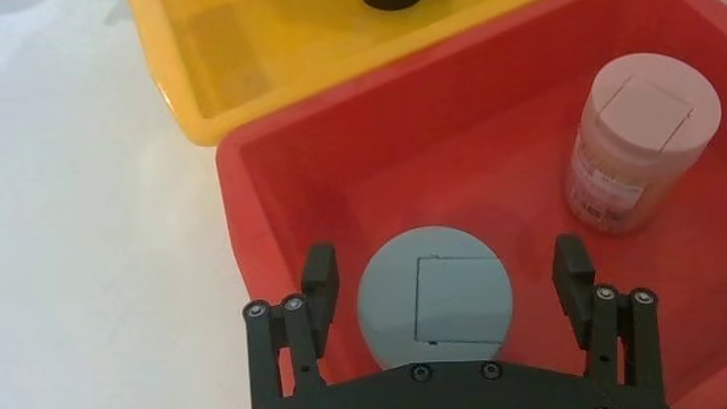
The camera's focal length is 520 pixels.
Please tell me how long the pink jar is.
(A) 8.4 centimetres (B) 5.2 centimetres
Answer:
A
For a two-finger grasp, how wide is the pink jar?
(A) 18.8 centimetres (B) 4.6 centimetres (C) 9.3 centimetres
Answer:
B
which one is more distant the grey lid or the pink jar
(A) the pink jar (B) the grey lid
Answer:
A
